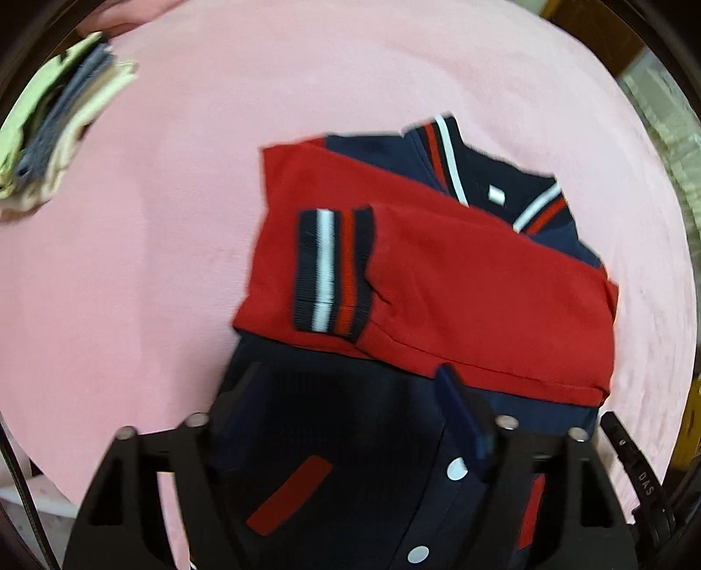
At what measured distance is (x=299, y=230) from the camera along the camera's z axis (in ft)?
0.49

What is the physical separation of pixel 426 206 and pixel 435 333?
0.08 meters

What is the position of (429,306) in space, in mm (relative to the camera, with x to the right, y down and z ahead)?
(44, 4, 147)

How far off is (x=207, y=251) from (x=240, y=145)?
0.08 m

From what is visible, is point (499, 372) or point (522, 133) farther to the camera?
point (522, 133)

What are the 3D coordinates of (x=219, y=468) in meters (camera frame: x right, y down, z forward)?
(-0.037, 0.049, 0.061)

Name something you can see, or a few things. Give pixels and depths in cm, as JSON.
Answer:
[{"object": "pink blanket", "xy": [175, 263], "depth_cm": 14.4}]

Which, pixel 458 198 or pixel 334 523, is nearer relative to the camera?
pixel 334 523

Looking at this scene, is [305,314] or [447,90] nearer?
[305,314]

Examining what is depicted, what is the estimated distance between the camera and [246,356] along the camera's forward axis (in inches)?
5.55

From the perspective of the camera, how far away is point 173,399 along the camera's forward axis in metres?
0.13

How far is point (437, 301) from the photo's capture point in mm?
147

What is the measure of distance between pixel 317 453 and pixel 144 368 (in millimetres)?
118

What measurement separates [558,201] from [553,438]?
0.21 metres

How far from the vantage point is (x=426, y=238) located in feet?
0.50

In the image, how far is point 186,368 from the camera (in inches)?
5.26

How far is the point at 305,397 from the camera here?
0.14m

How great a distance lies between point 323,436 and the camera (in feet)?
0.45
